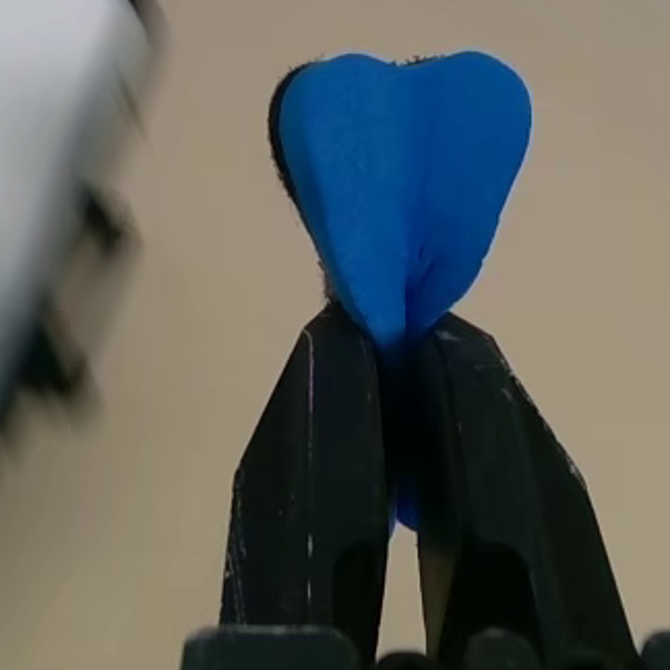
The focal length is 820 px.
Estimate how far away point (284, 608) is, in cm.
7.4
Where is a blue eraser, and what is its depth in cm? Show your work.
Location: (402, 151)
Endpoints: (404, 64), (409, 345)
Apparent span = √((409 - 404)² + (345 - 64)²) = 281 px
True span ≈ 3.8 cm
Depth = focal length · true span / apparent span = 820 · 3.8 / 281 = 11.1 cm
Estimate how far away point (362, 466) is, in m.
0.088
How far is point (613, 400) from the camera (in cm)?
32.3
